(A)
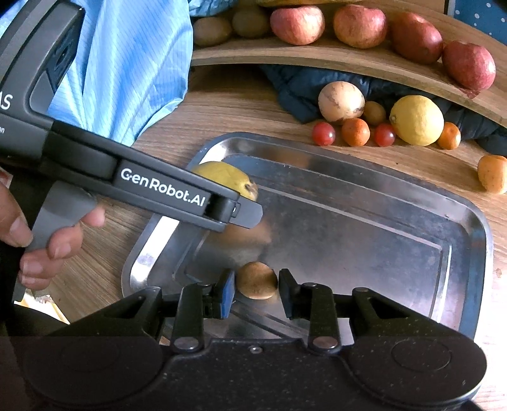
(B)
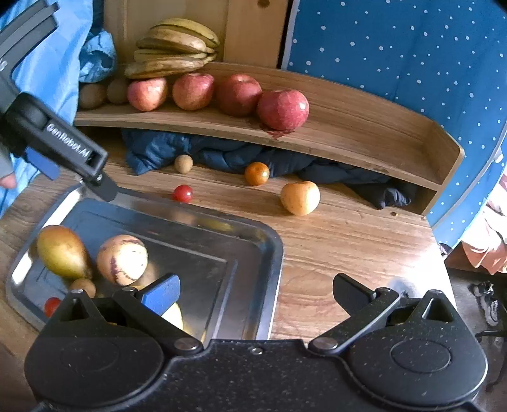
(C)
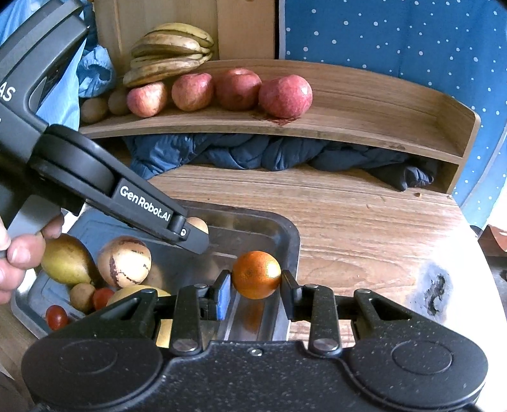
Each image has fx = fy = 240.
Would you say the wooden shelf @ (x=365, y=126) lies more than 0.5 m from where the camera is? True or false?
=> false
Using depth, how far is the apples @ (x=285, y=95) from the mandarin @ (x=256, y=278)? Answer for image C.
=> around 0.233 m
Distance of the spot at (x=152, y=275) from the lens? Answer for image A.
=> around 0.187 m
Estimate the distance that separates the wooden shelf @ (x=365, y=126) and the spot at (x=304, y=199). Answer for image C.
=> around 0.141 m
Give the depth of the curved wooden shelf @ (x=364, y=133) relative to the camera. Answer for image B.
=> around 0.359 m
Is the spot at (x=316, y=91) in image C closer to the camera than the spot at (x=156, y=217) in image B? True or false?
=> false
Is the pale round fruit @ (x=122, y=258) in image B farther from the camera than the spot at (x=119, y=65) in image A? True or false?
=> false
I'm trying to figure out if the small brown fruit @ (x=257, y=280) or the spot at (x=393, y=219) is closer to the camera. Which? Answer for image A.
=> the small brown fruit @ (x=257, y=280)
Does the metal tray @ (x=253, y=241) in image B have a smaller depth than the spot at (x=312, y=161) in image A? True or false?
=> false
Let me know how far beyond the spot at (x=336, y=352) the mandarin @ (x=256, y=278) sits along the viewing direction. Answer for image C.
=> around 0.082 m
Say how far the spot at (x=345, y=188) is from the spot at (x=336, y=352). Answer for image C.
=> around 0.287 m
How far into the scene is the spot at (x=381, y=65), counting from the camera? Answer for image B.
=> around 0.283 m
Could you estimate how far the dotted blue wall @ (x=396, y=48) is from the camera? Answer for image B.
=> around 0.249 m
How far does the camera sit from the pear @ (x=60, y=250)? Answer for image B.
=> around 0.174 m
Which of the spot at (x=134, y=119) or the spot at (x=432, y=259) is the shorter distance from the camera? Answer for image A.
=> the spot at (x=432, y=259)
